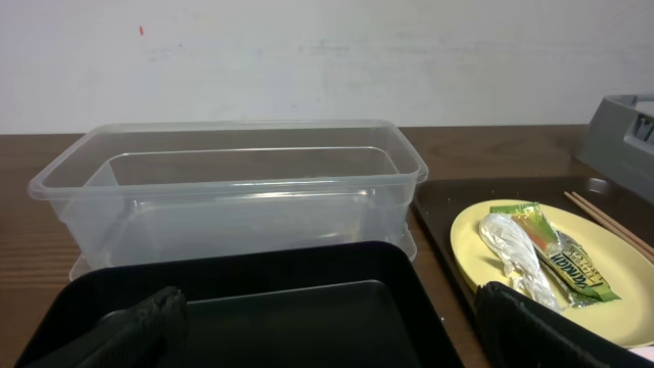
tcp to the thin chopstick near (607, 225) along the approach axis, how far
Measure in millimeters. 250 mm
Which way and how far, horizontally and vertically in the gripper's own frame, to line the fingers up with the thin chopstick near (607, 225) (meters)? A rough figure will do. 0.32 m right, 0.14 m down
